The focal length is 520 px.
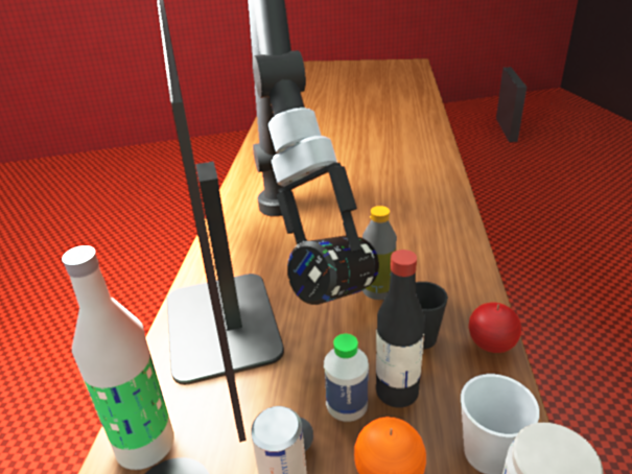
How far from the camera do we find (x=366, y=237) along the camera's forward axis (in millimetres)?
848

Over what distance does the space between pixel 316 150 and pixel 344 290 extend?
0.194 m

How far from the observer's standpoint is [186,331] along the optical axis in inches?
33.27

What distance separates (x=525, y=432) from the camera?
0.516 m

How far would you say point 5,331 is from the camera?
179.0cm

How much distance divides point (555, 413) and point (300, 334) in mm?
939

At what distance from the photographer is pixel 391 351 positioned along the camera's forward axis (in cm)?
66.3

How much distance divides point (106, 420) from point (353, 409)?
0.301 metres

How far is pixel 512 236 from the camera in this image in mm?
2106

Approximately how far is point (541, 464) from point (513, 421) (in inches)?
6.35

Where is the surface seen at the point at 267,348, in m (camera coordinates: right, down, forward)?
(-0.073, 0.169, 0.806)

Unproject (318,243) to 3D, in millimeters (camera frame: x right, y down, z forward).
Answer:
(3, 9, 685)

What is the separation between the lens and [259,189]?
1.244 meters

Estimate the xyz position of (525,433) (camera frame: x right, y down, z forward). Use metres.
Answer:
(0.204, 0.191, 0.515)

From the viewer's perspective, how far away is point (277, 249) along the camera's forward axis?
1.038m

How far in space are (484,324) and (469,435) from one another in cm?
19.0

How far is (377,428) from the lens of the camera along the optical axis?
0.608 metres
